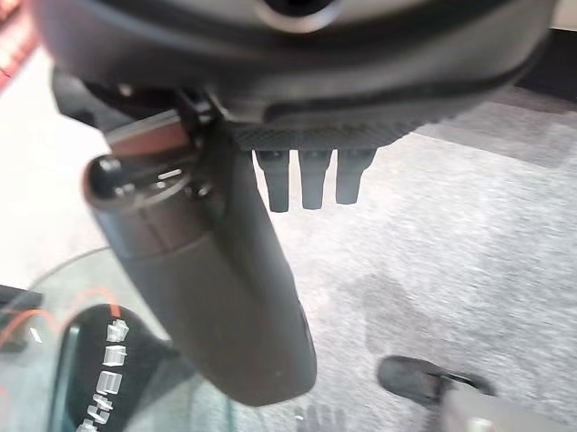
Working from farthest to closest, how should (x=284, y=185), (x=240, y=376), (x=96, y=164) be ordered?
(x=284, y=185)
(x=240, y=376)
(x=96, y=164)

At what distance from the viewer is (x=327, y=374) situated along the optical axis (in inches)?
21.59

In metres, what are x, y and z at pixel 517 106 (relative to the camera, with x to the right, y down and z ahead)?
(0.526, -0.250, 0.636)

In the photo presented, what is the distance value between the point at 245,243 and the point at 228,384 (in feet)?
0.169

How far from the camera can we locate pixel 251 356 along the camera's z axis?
0.268ft

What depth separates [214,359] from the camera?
8.0cm

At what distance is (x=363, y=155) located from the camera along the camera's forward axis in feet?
0.336

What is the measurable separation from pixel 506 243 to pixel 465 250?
0.073 metres

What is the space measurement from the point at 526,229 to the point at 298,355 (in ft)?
2.099

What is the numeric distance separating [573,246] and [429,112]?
671 millimetres

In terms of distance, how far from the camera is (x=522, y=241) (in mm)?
528

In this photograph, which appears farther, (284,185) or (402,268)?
(402,268)

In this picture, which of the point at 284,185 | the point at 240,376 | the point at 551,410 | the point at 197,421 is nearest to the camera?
the point at 240,376

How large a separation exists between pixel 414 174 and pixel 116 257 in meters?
0.686

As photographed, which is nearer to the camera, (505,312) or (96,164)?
(96,164)

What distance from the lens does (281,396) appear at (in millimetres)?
94

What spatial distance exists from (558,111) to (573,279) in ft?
1.226

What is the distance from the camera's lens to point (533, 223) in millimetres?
534

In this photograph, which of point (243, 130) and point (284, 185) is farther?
point (284, 185)

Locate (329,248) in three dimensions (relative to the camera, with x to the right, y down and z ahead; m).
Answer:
(0.098, 0.078, 0.646)

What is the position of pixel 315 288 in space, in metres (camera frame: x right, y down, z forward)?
(0.062, 0.166, 0.619)

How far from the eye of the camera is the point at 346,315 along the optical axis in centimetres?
57.8

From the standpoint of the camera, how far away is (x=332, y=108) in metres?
0.055
